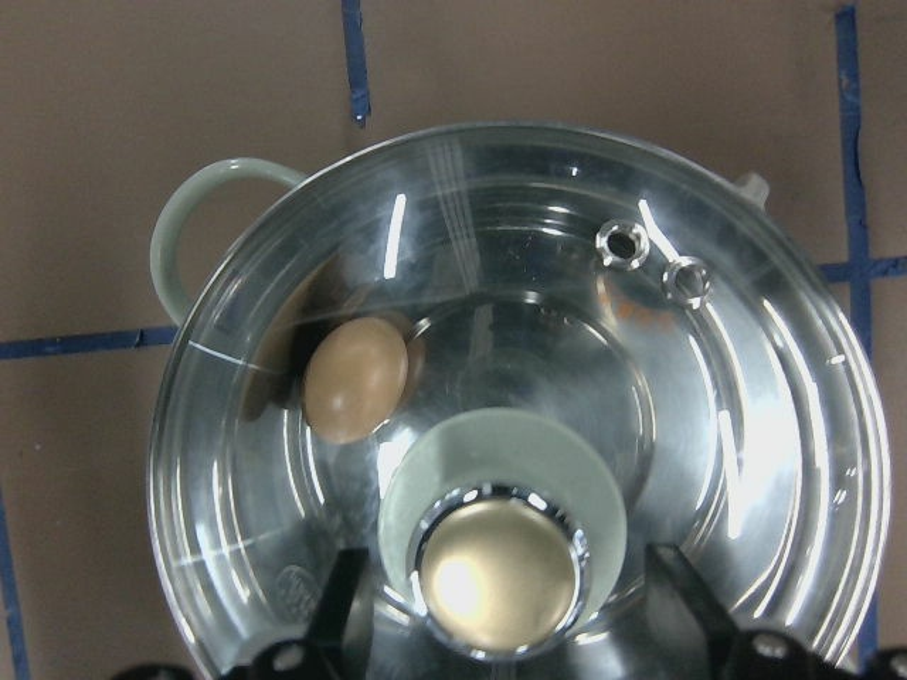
Lining up the fingers on the lid at (536, 333) means moving them 0.024 m to the right and 0.045 m up.
The lateral correction needed for the egg at (355, 386) is to the left.
In the gripper's forward direction, the gap from the tips to the egg at (355, 386) measures 0.122 m.
Per the wrist feed, pointing the jaws at the egg at (355, 386) needs a move up.
